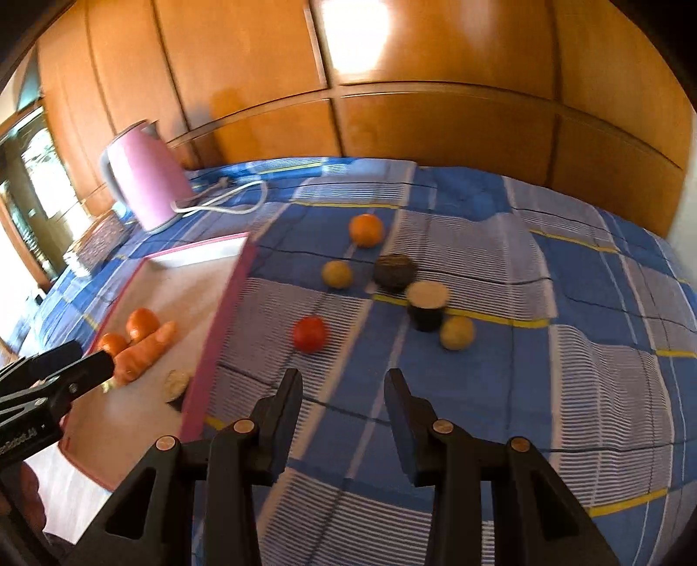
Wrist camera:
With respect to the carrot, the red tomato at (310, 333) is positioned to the right in the frame.
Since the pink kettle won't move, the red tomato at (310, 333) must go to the left in the image to meet it.
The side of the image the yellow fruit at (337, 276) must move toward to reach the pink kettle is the left.
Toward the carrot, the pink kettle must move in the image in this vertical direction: down.
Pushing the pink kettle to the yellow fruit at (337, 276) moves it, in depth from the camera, closer
